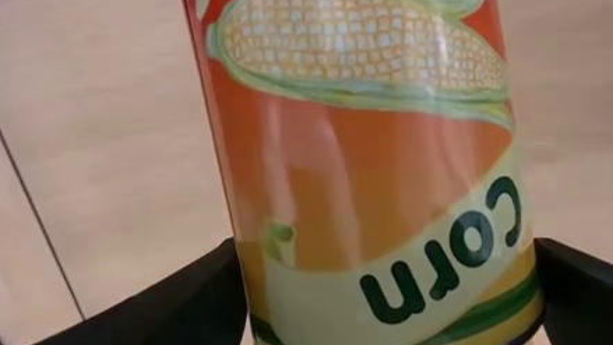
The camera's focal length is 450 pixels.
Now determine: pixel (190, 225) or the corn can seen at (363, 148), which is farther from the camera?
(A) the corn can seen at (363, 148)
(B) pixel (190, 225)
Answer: B
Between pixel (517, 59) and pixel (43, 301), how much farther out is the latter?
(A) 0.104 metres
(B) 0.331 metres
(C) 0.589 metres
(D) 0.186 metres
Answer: A
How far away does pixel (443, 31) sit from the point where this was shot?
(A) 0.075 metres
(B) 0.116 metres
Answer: A
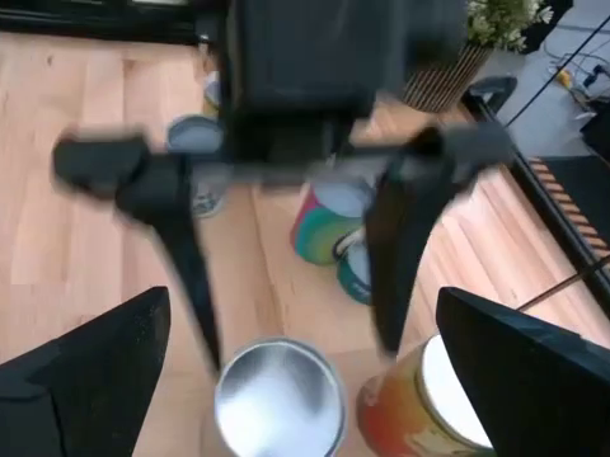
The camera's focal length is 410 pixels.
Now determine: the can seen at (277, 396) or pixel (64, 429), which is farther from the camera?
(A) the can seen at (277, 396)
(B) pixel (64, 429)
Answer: A
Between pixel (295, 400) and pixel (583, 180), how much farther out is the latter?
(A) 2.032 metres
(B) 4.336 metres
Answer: A
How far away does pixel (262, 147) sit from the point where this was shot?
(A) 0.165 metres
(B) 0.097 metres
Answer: A
